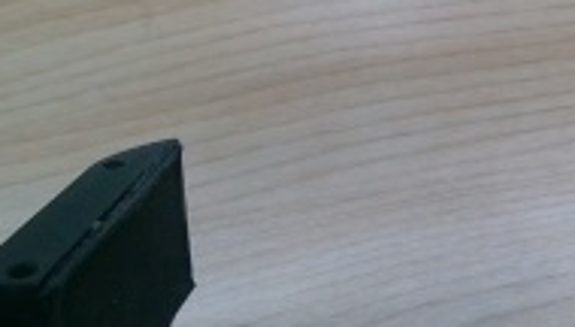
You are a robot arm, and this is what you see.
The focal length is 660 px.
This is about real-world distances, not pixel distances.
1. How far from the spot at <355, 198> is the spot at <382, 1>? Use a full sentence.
From the spot at <382, 1> to the spot at <355, 198> it is 5.8 cm.
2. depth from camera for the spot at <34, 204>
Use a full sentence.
The distance between the lens and the spot at <34, 204> is 14.5 cm.
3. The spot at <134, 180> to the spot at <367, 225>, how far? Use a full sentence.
A string stretched from the spot at <134, 180> to the spot at <367, 225> would measure 6.6 cm.
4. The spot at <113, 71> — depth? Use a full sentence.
The scene depth at the spot at <113, 71> is 16.2 cm.
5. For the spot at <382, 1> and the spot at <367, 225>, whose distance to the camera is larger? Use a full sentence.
Of the spot at <382, 1> and the spot at <367, 225>, the more distant from the viewpoint is the spot at <382, 1>.
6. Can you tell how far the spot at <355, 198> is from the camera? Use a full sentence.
The spot at <355, 198> appears at a camera distance of 14.3 cm.
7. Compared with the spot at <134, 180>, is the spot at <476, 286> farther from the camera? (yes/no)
Yes
